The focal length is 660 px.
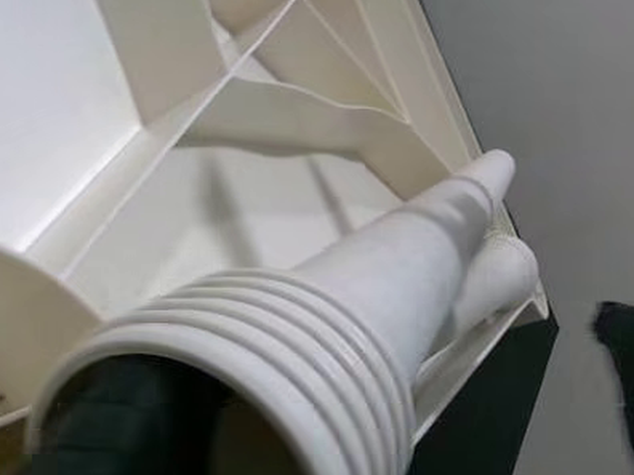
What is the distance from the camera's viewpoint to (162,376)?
0.07m

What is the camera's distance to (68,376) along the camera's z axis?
0.07m

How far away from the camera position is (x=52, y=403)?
71 millimetres

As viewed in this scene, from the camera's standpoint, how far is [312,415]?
0.07m

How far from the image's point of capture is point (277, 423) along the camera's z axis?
64mm

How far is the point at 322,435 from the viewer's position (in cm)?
6.6

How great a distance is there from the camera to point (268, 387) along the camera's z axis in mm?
65
